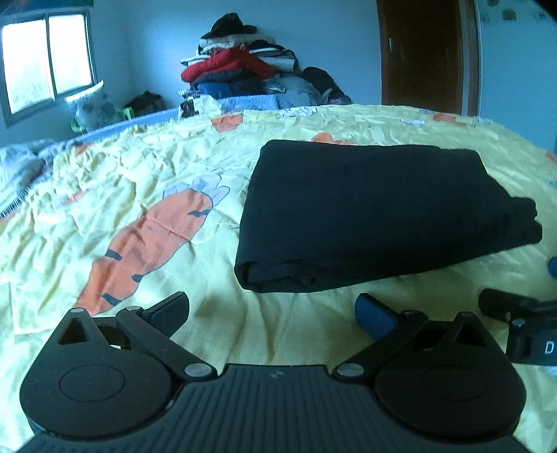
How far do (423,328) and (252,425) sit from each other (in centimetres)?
7.1

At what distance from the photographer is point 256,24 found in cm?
178.9

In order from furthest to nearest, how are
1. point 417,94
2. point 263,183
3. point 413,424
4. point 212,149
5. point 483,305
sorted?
1. point 417,94
2. point 212,149
3. point 263,183
4. point 483,305
5. point 413,424

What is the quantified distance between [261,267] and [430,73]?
102.30 inches

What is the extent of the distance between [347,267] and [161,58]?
290.4 cm

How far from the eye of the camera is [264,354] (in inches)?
5.03

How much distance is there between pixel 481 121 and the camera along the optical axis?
50.5cm

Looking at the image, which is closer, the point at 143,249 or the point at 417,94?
the point at 143,249

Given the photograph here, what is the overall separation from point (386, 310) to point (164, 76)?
2911mm

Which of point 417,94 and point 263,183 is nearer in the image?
point 263,183

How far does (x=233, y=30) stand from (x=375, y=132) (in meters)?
1.890

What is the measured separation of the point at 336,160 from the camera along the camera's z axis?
26.7cm

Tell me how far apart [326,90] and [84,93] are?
2062 mm

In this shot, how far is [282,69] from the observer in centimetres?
174.8

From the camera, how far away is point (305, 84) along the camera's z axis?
1767 mm

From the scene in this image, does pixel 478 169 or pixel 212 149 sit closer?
pixel 478 169

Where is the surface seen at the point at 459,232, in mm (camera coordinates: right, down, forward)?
(132, -1, 153)

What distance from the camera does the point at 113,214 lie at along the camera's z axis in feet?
0.882

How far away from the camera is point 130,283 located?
0.178 meters

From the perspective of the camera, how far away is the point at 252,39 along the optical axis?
1647 millimetres

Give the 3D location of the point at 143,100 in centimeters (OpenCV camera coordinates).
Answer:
(-137.7, -137.3, 214.2)

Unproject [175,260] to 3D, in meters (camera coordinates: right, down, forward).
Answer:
(-0.082, 0.022, 0.198)

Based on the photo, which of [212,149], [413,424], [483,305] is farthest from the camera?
[212,149]
